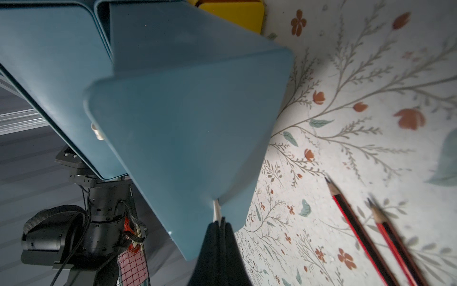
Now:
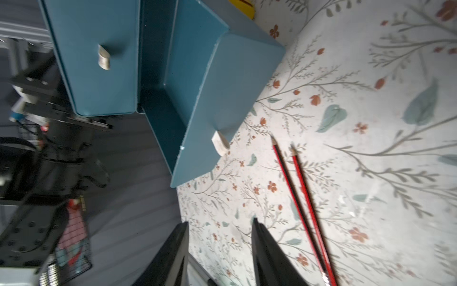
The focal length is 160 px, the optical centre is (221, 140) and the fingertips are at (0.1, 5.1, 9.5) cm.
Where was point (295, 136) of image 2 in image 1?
[376, 185]
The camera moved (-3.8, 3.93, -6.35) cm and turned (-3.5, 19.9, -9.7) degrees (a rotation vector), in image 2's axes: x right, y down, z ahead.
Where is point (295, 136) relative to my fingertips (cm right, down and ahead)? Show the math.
In image 1: (376, 185)
Lens distortion: small
Corrected for the turn = (376, 185) rotated by (3.5, -19.9, 9.7) degrees = (285, 182)
Shift in y = 182 - 136 = 46 px
Pixels from centre = 182 - 140 = 42 px
Depth = (focal length * move down - pixels from centre * move ahead) / shift = (160 * 3.93 - 42 * (-6.35)) / 46 = (628.8 - (-266.7)) / 46 = 895.5 / 46 = 19.5 cm
Right of the camera = (x - centre x) * depth / focal length = (295 - 221) * 19.5 / 160 = 9.0 cm
Down from the camera = (y - centre y) * depth / focal length = (136 - 140) * 19.5 / 160 = -0.5 cm
From the fingertips = (right, down, depth) - fingertips = (9.0, -0.5, 19.5) - (0.1, 5.1, 9.5) = (8.9, -5.6, 10.0) cm
Would the fingertips close on that exact spot? no
